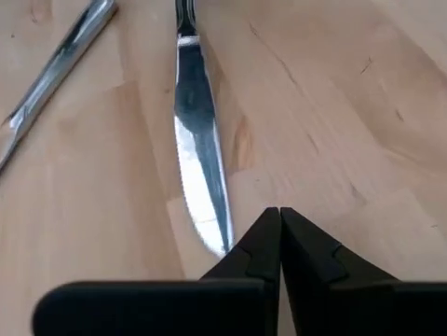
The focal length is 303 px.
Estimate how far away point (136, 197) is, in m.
0.135
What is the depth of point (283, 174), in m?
0.130
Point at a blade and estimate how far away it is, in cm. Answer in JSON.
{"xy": [199, 140], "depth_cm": 13.8}
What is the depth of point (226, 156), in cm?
13.8
